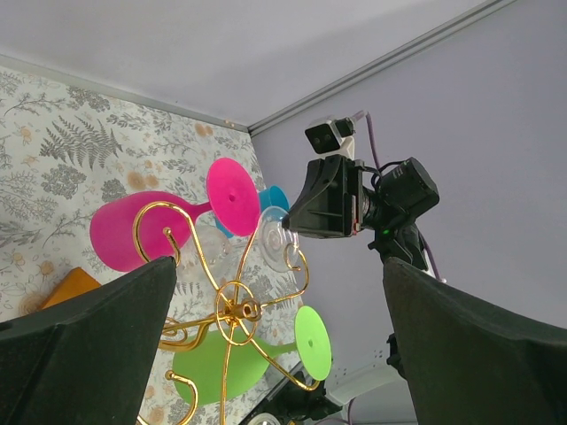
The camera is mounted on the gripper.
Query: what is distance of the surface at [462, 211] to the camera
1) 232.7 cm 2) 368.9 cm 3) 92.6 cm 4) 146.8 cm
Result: 3) 92.6 cm
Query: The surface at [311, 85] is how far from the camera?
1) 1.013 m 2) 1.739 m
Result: 1) 1.013 m
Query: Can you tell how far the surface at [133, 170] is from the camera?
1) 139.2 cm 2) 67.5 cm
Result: 2) 67.5 cm
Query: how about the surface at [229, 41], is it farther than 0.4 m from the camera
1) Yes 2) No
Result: 1) Yes
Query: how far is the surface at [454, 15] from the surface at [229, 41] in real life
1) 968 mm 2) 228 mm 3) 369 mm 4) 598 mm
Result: 4) 598 mm
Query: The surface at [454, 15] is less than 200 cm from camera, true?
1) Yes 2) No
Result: 1) Yes
